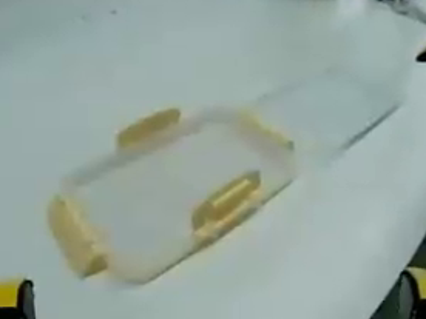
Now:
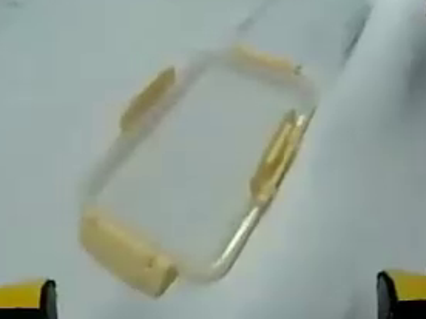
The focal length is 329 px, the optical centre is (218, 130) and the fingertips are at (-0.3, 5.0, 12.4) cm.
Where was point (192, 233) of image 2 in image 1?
[135, 242]
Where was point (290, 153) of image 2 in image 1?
[247, 208]
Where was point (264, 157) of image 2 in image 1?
[211, 199]
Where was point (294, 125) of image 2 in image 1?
[255, 185]
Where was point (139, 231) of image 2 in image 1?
[95, 225]
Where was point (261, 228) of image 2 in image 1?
[196, 259]
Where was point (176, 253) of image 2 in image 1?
[113, 251]
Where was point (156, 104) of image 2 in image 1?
[156, 135]
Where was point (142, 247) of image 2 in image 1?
[89, 235]
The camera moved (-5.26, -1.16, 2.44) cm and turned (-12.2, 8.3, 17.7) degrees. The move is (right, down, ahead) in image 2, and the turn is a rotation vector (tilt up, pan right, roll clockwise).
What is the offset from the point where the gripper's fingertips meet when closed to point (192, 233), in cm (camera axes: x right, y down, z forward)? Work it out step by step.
Match in image 1: (135, 242)
Lens distortion: large, but it mostly cancels out here
Corrected for the turn = (135, 242) rotated by (12.2, -8.3, -17.7) degrees = (116, 198)
Shift in x = 116 - 192 = -76 px
Pixels from centre = 116 - 218 = -102 px
Depth = (focal length * move right - pixels from centre * move ahead) / shift = (329 * (-5.26) - (-102) * 2.44) / (-76) = (-1730.54 - (-248.88)) / (-76) = -1481.66 / (-76) = 19.5 cm
Right of the camera ~ -1.6 cm
Down from the camera ~ 6.4 cm
From the fingertips = (right, down, depth) - fingertips = (-1.6, 6.4, 19.5) - (-0.3, 5.0, 12.4) = (-1.3, 1.4, 7.1) cm
Between the fingers? no
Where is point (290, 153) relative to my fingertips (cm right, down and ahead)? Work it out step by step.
Match in image 1: (247, 208)
Lens distortion: small
Corrected for the turn = (247, 208) rotated by (12.2, -8.3, -17.7) degrees = (211, 132)
Shift in x = 211 - 290 = -79 px
Pixels from centre = 211 - 218 = -7 px
Depth = (focal length * move right - pixels from centre * move ahead) / shift = (329 * (-5.26) - (-7) * 2.44) / (-79) = (-1730.54 - (-17.08)) / (-79) = -1713.46 / (-79) = 21.7 cm
Right of the camera ~ 4.9 cm
Down from the camera ~ 1.6 cm
From the fingertips = (right, down, depth) - fingertips = (4.9, 1.6, 21.7) - (-0.3, 5.0, 12.4) = (5.2, -3.4, 9.3) cm
Between the fingers? no
